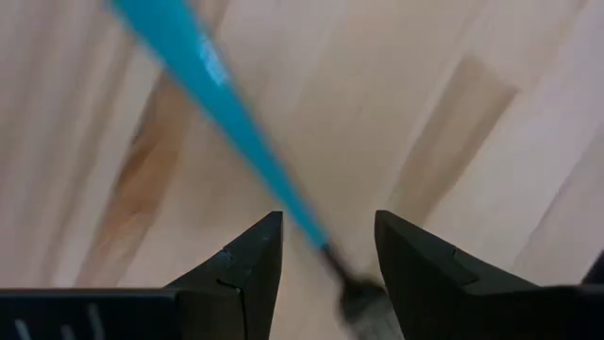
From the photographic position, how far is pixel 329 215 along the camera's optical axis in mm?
124

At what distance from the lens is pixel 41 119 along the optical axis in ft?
0.305

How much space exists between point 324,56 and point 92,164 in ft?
0.282

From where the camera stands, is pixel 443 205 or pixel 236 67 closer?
pixel 236 67

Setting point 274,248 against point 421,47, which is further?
point 421,47

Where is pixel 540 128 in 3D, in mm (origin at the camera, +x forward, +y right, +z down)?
(137, 107, -20)

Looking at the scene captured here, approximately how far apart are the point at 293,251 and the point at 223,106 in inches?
2.47

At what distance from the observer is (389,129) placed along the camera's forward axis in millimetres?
121

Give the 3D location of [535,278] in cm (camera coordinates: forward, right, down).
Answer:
(16.1, 12.3, 5.6)

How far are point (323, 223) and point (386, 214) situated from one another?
0.100ft

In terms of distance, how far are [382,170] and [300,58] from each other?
0.178ft

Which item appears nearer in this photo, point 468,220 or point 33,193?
point 33,193

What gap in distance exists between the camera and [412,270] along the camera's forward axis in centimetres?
7.7

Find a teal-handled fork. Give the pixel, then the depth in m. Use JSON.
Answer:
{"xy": [217, 85], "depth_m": 0.102}

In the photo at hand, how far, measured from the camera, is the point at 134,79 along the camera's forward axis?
0.096 meters

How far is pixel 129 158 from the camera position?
0.101 meters

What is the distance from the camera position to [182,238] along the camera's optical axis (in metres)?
0.112

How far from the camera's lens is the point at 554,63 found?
5.14 inches
